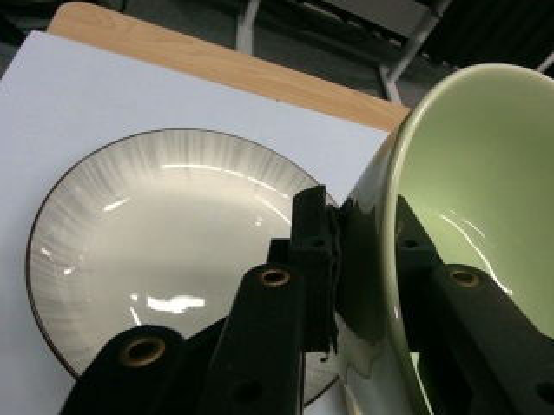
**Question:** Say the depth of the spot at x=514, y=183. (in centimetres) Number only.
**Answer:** 16.7

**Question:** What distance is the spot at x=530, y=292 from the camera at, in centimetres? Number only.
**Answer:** 17.0

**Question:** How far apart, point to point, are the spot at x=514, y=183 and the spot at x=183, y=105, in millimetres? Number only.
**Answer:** 249

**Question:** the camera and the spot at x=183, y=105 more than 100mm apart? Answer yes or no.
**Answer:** yes

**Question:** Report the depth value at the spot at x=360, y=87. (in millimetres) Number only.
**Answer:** 1686

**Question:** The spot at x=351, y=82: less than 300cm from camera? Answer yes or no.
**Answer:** yes

